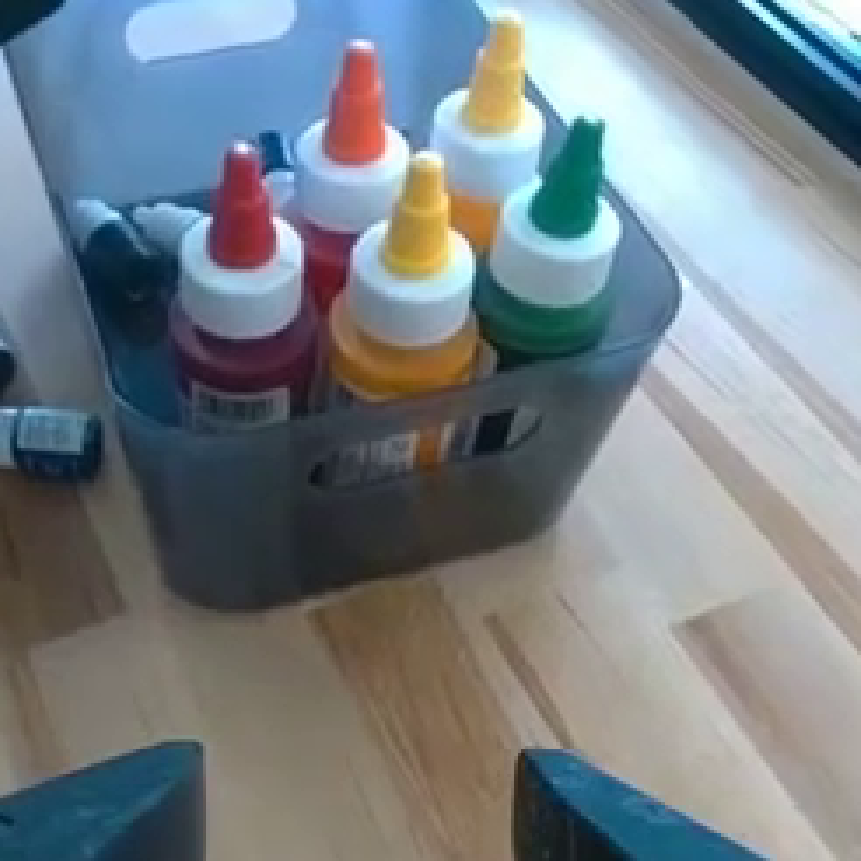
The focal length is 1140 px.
[request] Is the red-capped bottle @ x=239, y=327 more than 50 mm wide from edge to edge? Format: JSON
[reply] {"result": false}
[request] In the image, should the red-capped bottle move up or down to reach the dark grey rectangular plastic bin @ x=264, y=537? Format: JSON
[reply] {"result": "down"}
[request] Which way does the dark grey rectangular plastic bin @ x=264, y=537 need to move, left or right, to be horizontally centred in the photo? Format: JSON
[reply] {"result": "right"}
[request] camera fixed. does the red-capped bottle move left or right to get centred horizontally? Format: JSON
[reply] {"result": "right"}
